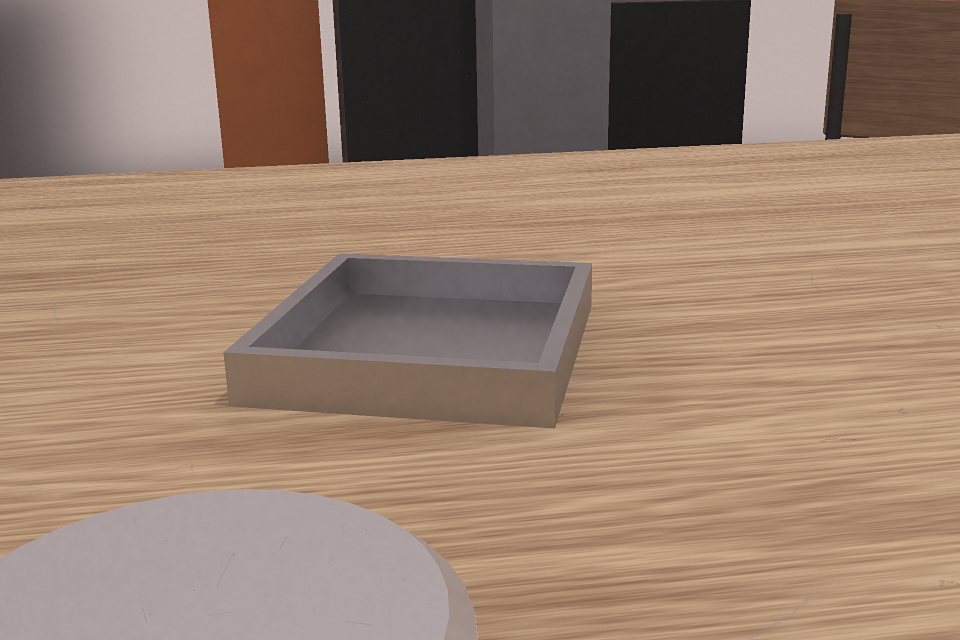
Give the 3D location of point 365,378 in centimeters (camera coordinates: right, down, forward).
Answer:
(-3.3, 1.7, 29.9)

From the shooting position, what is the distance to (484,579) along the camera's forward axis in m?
0.224

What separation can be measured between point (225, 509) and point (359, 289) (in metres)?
0.221

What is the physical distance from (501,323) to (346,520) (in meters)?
0.193

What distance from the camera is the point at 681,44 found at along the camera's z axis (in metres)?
3.297

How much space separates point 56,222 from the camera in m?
0.530

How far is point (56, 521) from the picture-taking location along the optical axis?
25.0cm

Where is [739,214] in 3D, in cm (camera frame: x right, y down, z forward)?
(12.8, -5.2, 52.0)

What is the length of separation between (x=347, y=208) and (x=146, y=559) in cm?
39.1

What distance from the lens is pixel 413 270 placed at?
0.394 m

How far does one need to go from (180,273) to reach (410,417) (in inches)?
7.19

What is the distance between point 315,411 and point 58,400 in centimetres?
8.0

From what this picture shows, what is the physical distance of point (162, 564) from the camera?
0.167m

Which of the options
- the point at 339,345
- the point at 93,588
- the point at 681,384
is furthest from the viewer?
the point at 339,345

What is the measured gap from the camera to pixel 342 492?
0.856ft

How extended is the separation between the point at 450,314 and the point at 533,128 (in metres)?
1.521

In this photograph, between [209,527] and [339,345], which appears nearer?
[209,527]

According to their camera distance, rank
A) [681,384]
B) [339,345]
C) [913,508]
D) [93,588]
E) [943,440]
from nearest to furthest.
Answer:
[93,588]
[913,508]
[943,440]
[681,384]
[339,345]

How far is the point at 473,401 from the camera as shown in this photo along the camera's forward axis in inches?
11.62

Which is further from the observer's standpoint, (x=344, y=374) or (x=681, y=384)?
(x=681, y=384)

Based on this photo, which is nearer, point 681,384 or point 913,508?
point 913,508

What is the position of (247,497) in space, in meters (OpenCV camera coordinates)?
(-0.041, 0.032, 0.188)

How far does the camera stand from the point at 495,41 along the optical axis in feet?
5.894
